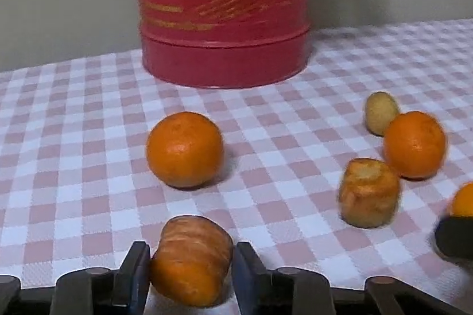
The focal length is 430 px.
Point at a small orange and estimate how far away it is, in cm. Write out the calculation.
Pixel: (184, 152)
Endpoints: (146, 149), (223, 149)
Size in pixels = 223 − 146 = 77 px
True size ≈ 4.0 cm
Depth = focal length × true size / size in pixels = 430 × 4.0 / 77 = 22.3 cm
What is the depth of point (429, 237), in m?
0.184
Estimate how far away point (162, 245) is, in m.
0.147
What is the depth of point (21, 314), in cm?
9.0
